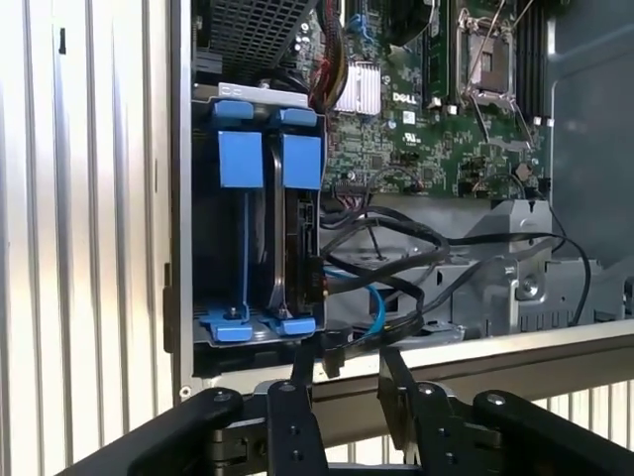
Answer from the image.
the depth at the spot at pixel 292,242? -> 20.0cm
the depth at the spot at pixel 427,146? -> 38.4cm
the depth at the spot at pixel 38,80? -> 28.8cm
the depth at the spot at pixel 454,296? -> 29.6cm
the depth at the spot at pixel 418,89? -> 37.8cm
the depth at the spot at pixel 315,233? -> 20.9cm
